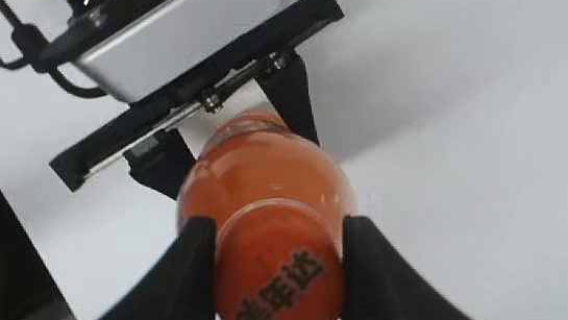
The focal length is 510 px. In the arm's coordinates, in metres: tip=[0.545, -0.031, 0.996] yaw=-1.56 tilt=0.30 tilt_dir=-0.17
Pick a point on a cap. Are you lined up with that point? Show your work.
Cap: at (279, 289)
Going straight down, the gripper lands at: (281, 256)
Error right in the picture ≈ -0.001 m
Error up in the picture ≈ -0.002 m
Picture right, in the arm's axes = (cos(yaw), sin(yaw)) = (cos(-1.56), sin(-1.56)) = (0.011, -1.000)
Picture up, in the arm's axes = (-sin(yaw), cos(yaw)) = (1.000, 0.011)
Move = error right × picture right + error up × picture up = -0.001 × (0.011, -1.000) + (-0.002) × (1.000, 0.011) = (-0.002, 0.001) m
Target = tip + move = (0.545, -0.031) + (-0.002, 0.001) = (0.543, -0.030) m
Distance to move = √((-0.002)² + 0.001²) = 0.002 m
Lined up (within 0.02 m)? 0.002 < 0.02, so yes
